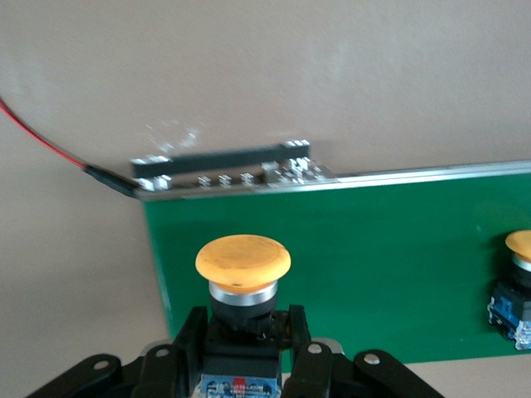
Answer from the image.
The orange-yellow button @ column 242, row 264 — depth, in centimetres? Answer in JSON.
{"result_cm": 13}
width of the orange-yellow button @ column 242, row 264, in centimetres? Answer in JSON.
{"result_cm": 4}
